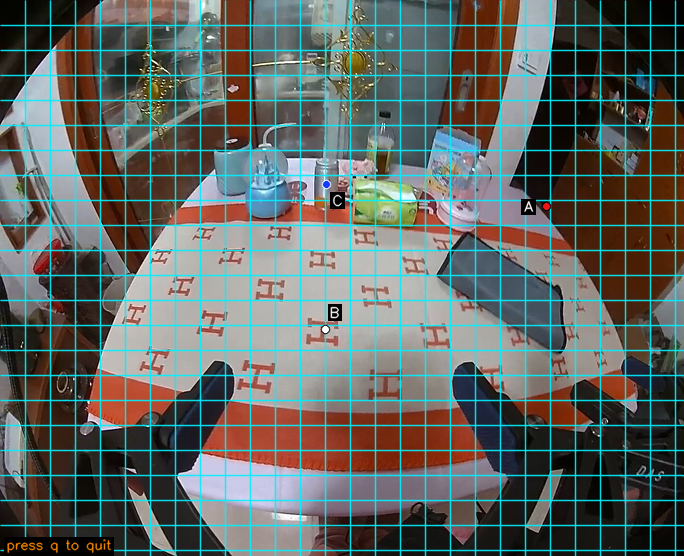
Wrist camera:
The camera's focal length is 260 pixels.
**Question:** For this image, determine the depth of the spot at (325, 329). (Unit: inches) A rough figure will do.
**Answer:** 15

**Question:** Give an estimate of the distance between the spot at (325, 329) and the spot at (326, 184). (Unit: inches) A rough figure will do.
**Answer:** 13

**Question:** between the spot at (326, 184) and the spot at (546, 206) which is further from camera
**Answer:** spot at (546, 206)

